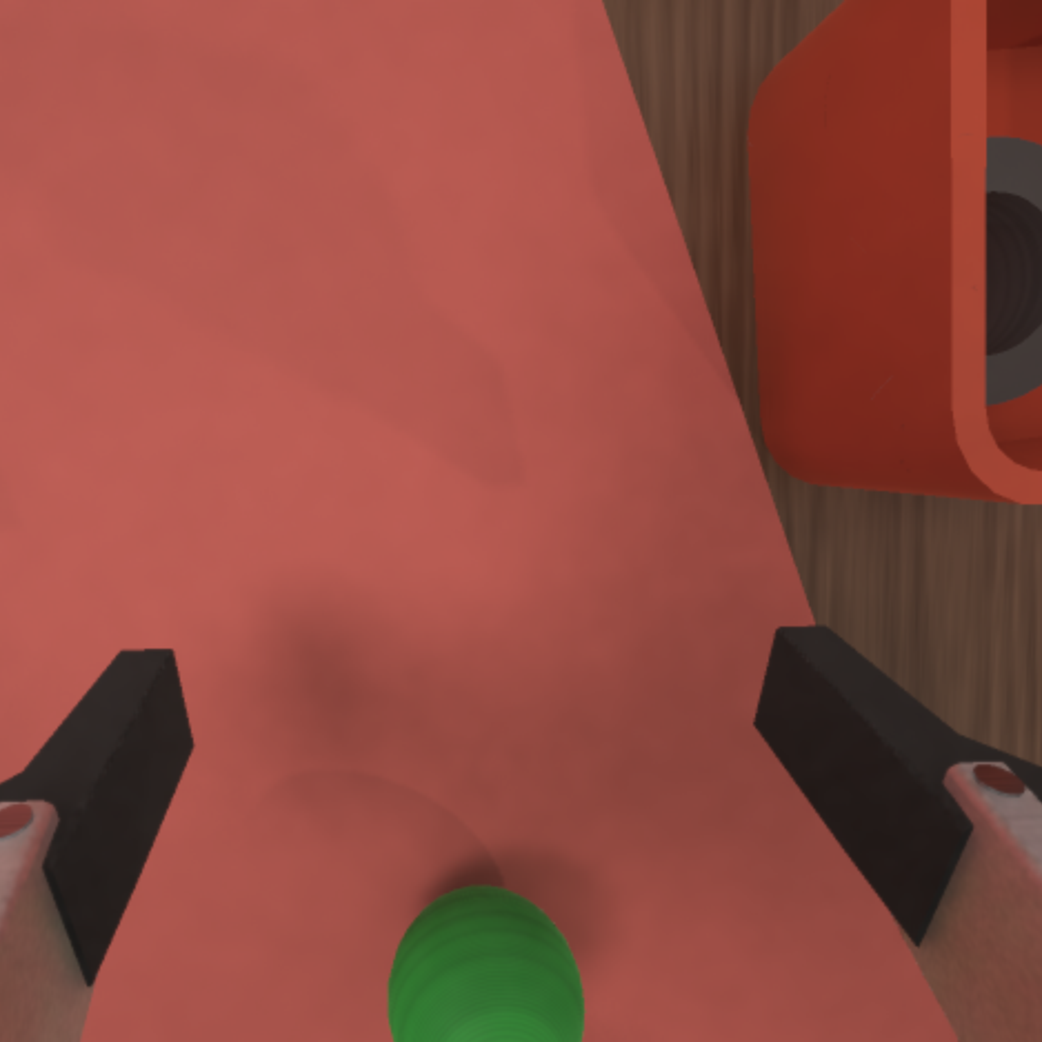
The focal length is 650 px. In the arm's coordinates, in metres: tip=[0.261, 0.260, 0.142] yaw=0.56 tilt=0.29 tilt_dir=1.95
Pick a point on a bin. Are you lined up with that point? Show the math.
Bin: pixel (914, 247)
Spot straight below the gripper: (449, 620)
Gap right in the image: about 0.074 m
Gap up in the image: about 0.071 m
Image right, in the arm's axes = (cos(yaw), sin(yaw)) = (cos(0.56), sin(0.56)) = (0.847, 0.531)
Image up, in the arm's axes = (-sin(yaw), cos(yaw)) = (-0.531, 0.847)
Move = gap right * image right + gap up * image up = 0.074 * (0.847, 0.531) + 0.071 * (-0.531, 0.847) = (0.025, 0.099) m
Target = tip + move = (0.261, 0.260) + (0.025, 0.099) = (0.286, 0.359) m
Distance to move = sqrt(0.025^2 + 0.099^2) = 0.102 m
Lined up (within 0.02 m)? 0.102 >= 0.02, so no
